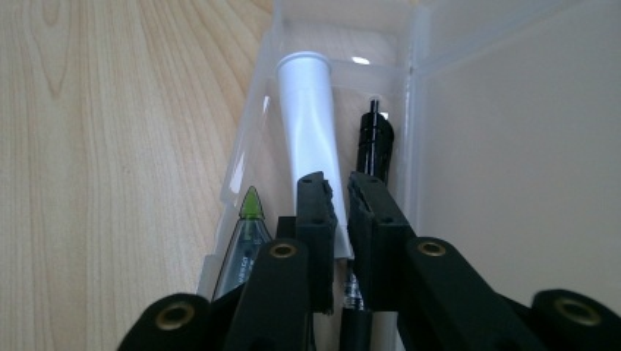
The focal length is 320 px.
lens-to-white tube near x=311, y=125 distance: 11.9 cm
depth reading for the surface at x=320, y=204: 8.6 cm
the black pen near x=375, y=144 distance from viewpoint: 14.3 cm
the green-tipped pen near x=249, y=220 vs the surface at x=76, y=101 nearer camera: The green-tipped pen near x=249, y=220
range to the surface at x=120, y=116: 15.9 cm
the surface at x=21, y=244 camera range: 13.6 cm
